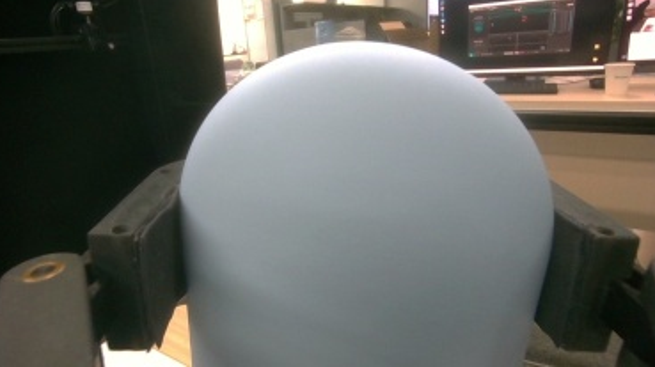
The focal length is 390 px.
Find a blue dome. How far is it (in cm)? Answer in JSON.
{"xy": [364, 208], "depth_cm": 6.6}
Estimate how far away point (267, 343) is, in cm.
7.1
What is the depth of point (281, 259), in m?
0.068
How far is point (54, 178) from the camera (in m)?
1.160
